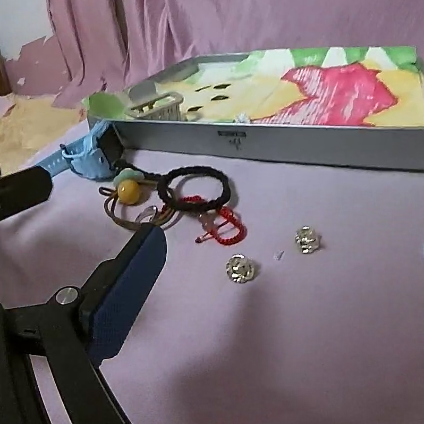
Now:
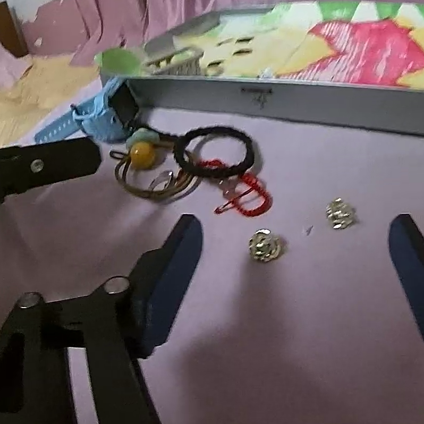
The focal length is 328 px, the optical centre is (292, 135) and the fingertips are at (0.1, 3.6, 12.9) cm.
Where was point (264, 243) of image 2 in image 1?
[239, 266]
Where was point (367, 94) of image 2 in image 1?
[333, 134]
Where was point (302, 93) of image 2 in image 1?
[274, 135]
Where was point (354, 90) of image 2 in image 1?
[321, 131]
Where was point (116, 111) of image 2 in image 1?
[103, 151]
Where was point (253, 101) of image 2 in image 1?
[229, 143]
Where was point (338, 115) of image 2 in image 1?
[307, 154]
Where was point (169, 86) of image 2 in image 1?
[152, 129]
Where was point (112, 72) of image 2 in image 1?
[99, 115]
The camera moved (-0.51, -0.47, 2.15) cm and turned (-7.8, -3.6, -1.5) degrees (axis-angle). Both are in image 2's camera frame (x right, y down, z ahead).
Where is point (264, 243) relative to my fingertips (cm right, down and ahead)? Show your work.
Match in image 1: (239, 266)
Lens distortion: too large to triangulate
Depth by eye ≈ 14.2 cm
Right of the camera ≈ -1.3 cm
Down from the camera ≈ 4.9 cm
Offset = (right, down, depth) − fingertips = (-1.3, 4.9, 14.2) − (0.1, 3.6, 12.9) = (-1.4, 1.3, 1.3) cm
Is that point where the fingertips would close? maybe
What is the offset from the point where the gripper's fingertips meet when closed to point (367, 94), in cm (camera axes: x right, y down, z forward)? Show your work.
Match in image 1: (333, 134)
Lens distortion: too large to triangulate
Depth by eye ≈ 19.8 cm
Right of the camera ≈ 4.7 cm
Down from the camera ≈ -2.5 cm
Offset = (right, down, depth) − fingertips = (4.7, -2.5, 19.8) − (0.1, 3.6, 12.9) = (4.6, -6.1, 6.9) cm
Is that point where the fingertips would close? no
